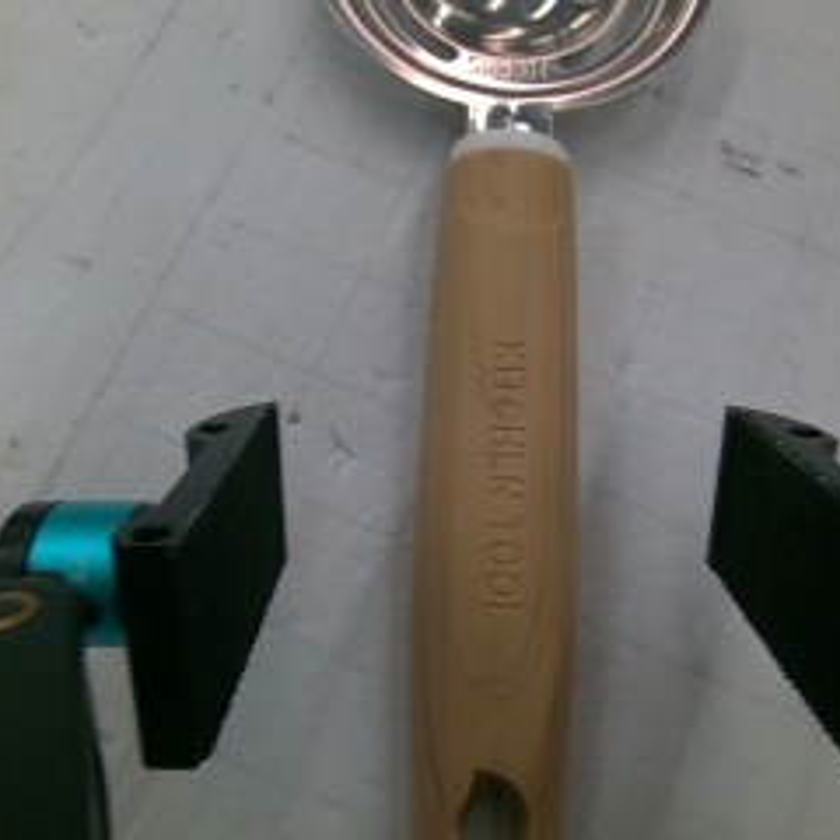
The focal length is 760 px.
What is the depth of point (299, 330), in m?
0.131
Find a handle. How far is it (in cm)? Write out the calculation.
Location: (495, 495)
Opposite edges: (488, 791), (510, 133)
Size in the image = sqrt((510 - 488)^2 + (791 - 133)^2) = 658 px
True size: about 9.7 cm
Depth = focal length * true size / size in the image = 760 * 9.7 / 658 = 11.2 cm
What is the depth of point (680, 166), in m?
0.144
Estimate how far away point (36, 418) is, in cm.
12.4
